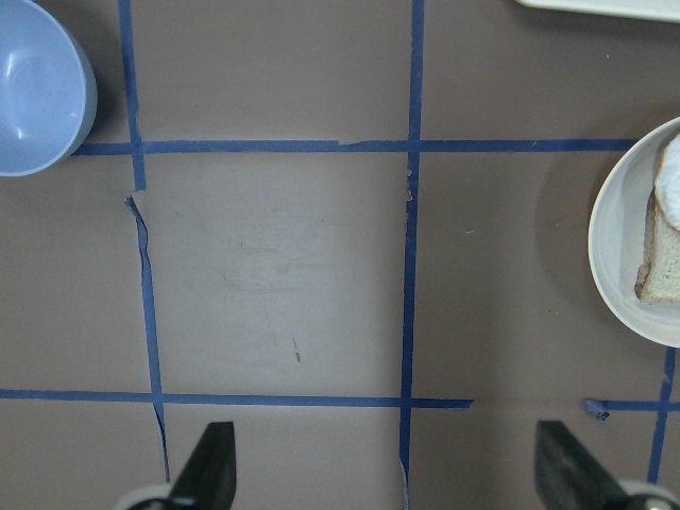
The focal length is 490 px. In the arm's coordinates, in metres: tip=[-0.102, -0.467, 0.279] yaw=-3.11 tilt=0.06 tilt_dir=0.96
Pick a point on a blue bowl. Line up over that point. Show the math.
Blue bowl: pixel (37, 91)
Spot straight below the gripper: (370, 269)
Offset right in the picture ~ -0.277 m
Offset up in the picture ~ 0.160 m
Picture right, in the arm's axes = (cos(yaw), sin(yaw)) = (cos(-3.11), sin(-3.11)) = (-1.000, -0.032)
Picture up, in the arm's axes = (-sin(yaw), cos(yaw)) = (0.032, -1.000)
Move = offset right * picture right + offset up * picture up = -0.277 * (-1.000, -0.032) + 0.160 * (0.032, -1.000) = (0.282, -0.151) m
Target = tip + move = (-0.102, -0.467) + (0.282, -0.151) = (0.180, -0.618) m
Length of the move = sqrt(0.282**2 + (-0.151)**2) = 0.320 m
Lined up already (within 0.02 m)? 0.320 >= 0.02, so no
